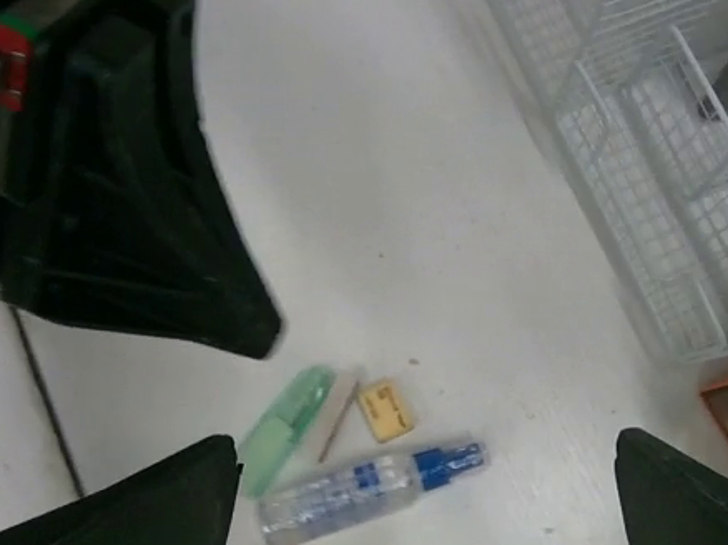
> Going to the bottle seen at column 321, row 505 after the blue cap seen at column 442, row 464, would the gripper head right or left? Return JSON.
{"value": "left"}
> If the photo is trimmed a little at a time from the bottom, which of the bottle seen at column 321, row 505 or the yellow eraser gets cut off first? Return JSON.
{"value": "the bottle"}
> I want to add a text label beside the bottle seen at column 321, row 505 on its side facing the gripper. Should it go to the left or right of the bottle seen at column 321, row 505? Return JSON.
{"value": "right"}
